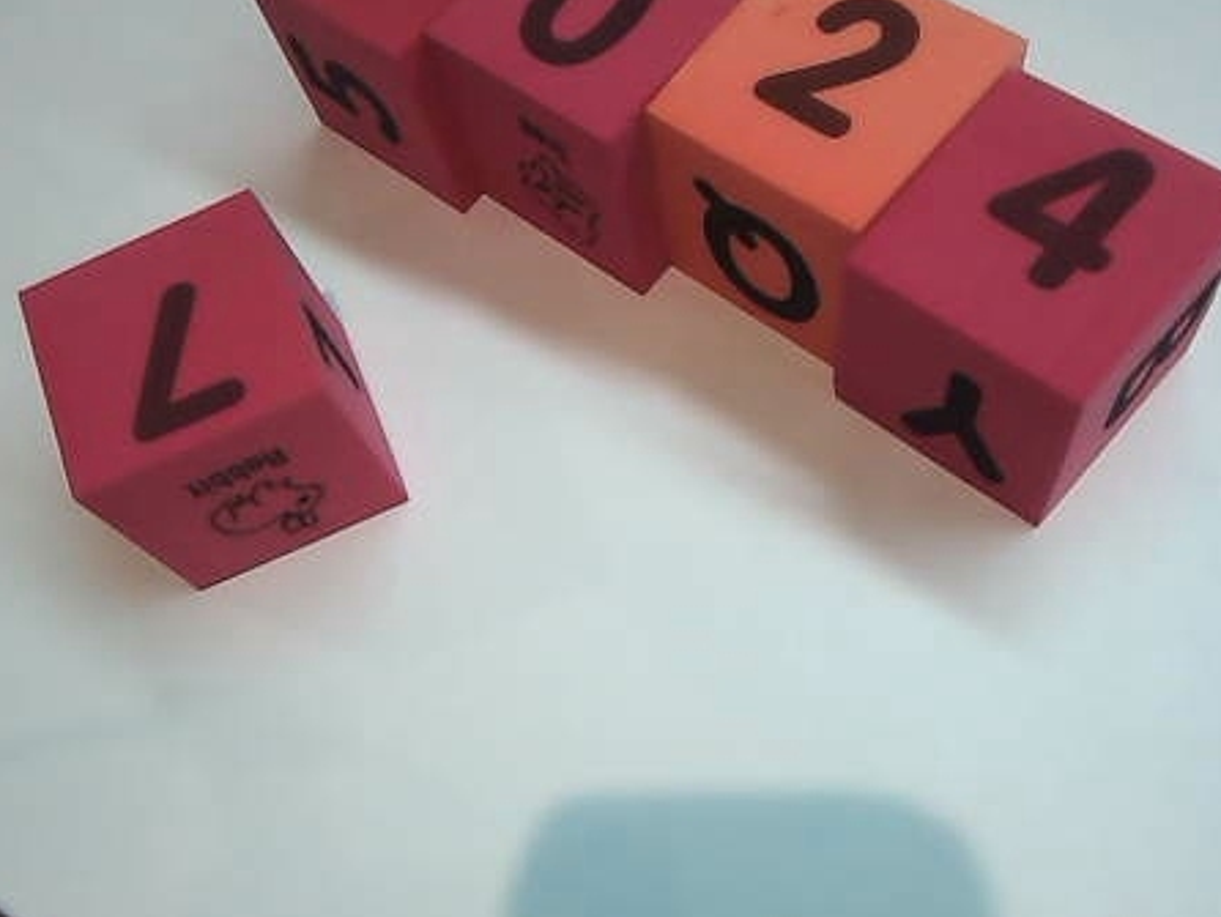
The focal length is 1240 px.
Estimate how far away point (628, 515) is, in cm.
26.4
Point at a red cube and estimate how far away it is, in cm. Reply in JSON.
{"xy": [557, 45], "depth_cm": 24.5}
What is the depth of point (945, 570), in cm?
24.9
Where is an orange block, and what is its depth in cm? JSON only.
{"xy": [830, 86], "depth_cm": 23.1}
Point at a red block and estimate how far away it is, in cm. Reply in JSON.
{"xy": [209, 403], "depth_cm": 23.0}
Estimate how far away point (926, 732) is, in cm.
23.8
